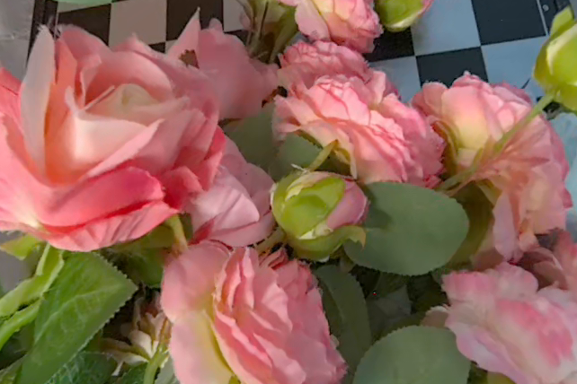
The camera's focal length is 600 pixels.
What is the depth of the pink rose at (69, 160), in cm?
15.3
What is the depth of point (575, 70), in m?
0.211
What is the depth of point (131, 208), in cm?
16.3
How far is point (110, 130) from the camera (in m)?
0.154
